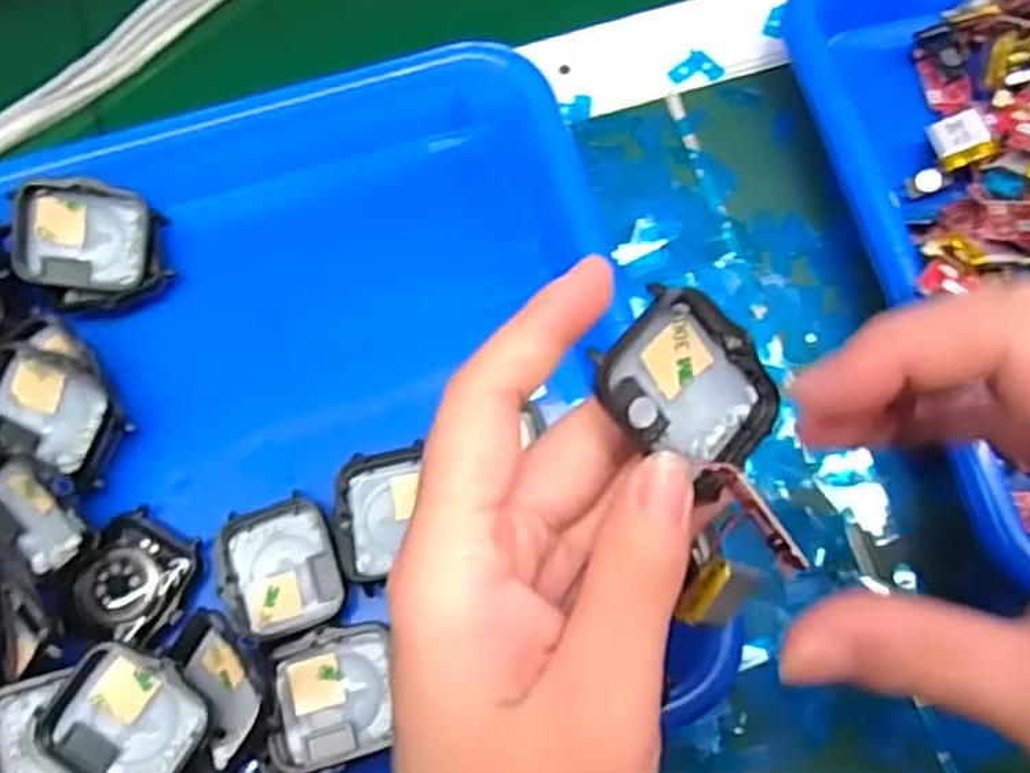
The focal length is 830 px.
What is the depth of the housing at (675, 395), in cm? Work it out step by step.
Edges: (625, 330), (759, 446)
Real size ~ 4.3 cm
Size in the image = sqrt((759 - 625)**2 + (446 - 330)**2) = 177 px
Distance = focal length * real size / size in the image = 830 * 4.3 / 177 = 20.2 cm
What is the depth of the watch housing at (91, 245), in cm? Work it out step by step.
Edges: (9, 245), (162, 245)
Real size ~ 5.5 cm
Size in the image = 162 - 9 = 153 px
Distance = focal length * real size / size in the image = 830 * 5.5 / 153 = 29.8 cm
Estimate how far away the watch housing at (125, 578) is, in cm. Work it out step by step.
Edges: (163, 526), (98, 640)
Real size ~ 4.3 cm
Size in the image = sqrt((163 - 98)**2 + (640 - 526)**2) = 131 px
Distance = focal length * real size / size in the image = 830 * 4.3 / 131 = 27.2 cm
